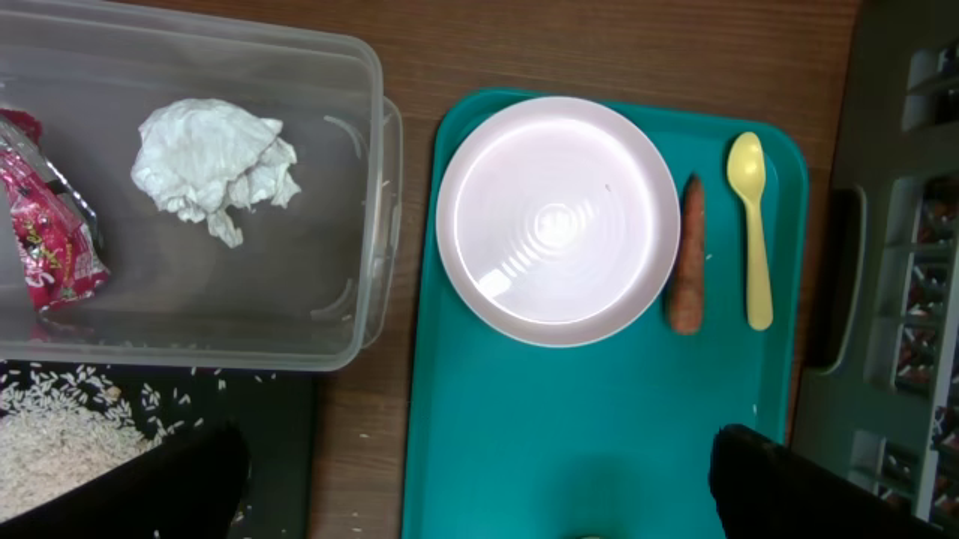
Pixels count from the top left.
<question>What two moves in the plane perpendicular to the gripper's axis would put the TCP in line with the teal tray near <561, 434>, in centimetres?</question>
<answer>It's 6.4 centimetres right and 21.5 centimetres down.</answer>
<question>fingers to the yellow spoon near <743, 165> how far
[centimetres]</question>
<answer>Around 37.9 centimetres to the yellow spoon near <743, 165>.</answer>
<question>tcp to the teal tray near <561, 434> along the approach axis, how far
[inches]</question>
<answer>Close to 8.6 inches.</answer>
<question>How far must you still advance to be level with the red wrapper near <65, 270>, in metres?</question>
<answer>That'd be 0.202 metres.</answer>
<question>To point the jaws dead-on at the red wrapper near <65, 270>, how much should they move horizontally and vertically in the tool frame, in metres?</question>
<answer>Move 0.262 metres left and 0.062 metres down.</answer>
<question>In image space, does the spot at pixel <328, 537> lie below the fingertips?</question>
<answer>Yes.</answer>
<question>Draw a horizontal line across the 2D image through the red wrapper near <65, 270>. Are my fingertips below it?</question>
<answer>Yes.</answer>
